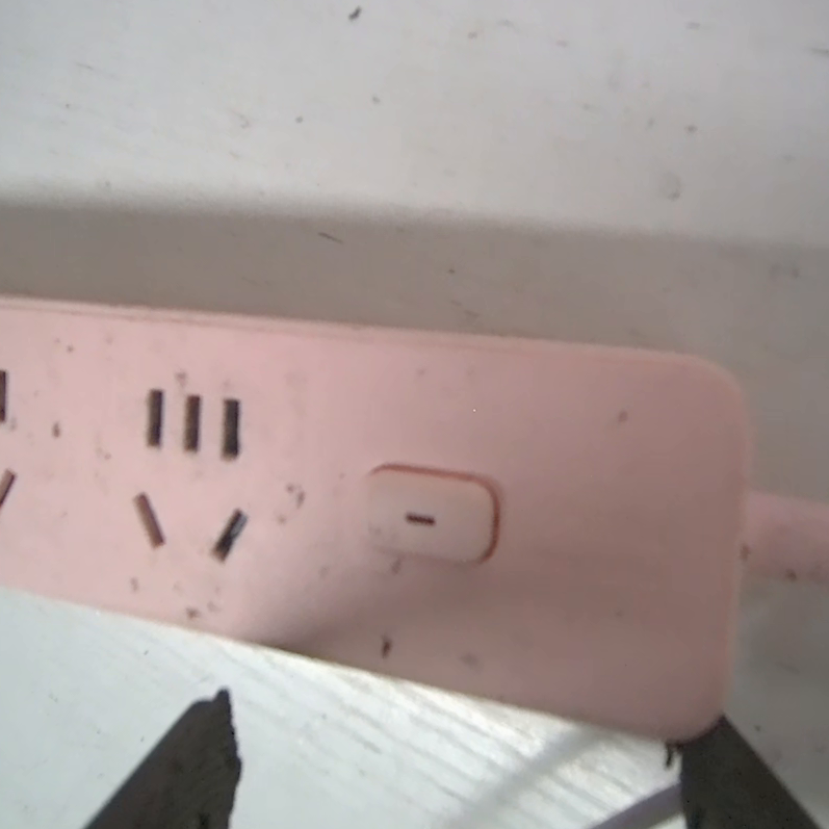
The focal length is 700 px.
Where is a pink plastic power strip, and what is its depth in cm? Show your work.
Position in the image: (458, 513)
Endpoints: (136, 615), (171, 312)
Size in the image = √((171 - 136)² + (615 - 312)²) = 305 px
True size ≈ 4.2 cm
Depth = focal length · true size / size in the image = 700 · 4.2 / 305 = 9.6 cm
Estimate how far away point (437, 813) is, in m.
0.12
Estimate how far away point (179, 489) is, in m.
0.10
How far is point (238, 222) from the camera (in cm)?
12.6
